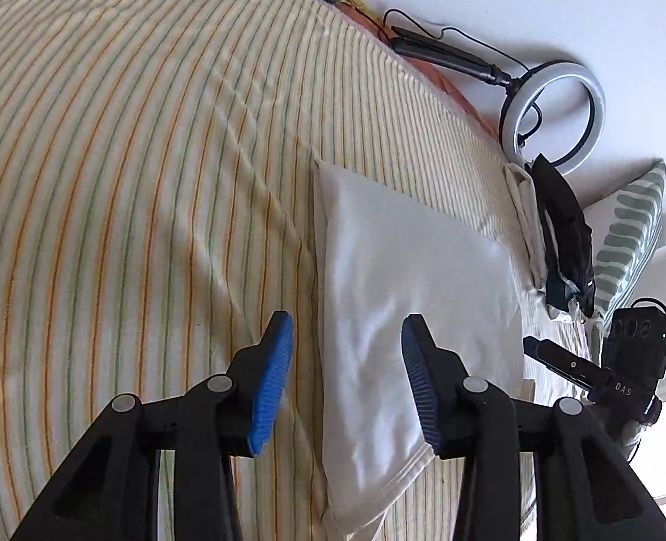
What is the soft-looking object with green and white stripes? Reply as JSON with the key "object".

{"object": "pillow"}

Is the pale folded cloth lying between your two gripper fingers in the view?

Yes, part of the pale cloth lies between them in the view.

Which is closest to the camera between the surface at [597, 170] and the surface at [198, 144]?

the surface at [198, 144]

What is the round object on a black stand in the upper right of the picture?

It looks like a ring light.

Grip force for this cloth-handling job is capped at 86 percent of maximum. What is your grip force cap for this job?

86 percent of maximum

